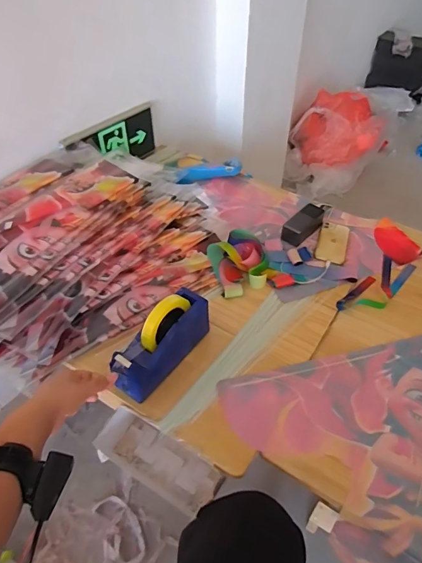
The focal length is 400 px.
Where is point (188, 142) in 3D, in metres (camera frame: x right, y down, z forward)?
(-0.080, -0.506, 1.450)

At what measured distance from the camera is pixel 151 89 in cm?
126.7

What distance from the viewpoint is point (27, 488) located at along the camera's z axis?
1.557ft

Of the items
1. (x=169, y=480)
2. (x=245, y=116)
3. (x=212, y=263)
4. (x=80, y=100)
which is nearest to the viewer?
(x=169, y=480)

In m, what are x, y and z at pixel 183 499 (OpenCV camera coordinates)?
(-0.046, 0.377, 0.692)

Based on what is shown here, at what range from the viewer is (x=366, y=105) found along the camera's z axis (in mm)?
1982

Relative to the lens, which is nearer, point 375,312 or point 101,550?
point 375,312

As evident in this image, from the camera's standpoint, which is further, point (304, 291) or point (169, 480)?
point (304, 291)

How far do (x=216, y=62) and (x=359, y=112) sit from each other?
964 mm

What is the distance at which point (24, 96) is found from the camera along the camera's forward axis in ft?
3.306

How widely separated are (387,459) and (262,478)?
0.580m

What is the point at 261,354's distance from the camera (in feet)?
2.584

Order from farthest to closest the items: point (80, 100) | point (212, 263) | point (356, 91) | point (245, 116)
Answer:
point (356, 91)
point (245, 116)
point (80, 100)
point (212, 263)

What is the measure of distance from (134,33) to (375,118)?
1.401m

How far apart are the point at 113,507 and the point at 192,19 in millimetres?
1432

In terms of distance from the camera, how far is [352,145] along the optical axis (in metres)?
1.947

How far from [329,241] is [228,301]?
1.094 ft

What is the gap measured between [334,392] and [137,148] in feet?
3.016

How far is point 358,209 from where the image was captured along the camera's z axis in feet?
6.683

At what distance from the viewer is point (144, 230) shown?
3.067ft

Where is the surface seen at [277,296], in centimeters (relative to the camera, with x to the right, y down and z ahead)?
(15.0, 3.4, 88.6)

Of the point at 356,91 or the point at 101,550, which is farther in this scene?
the point at 356,91

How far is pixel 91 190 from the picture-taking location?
89.8 centimetres
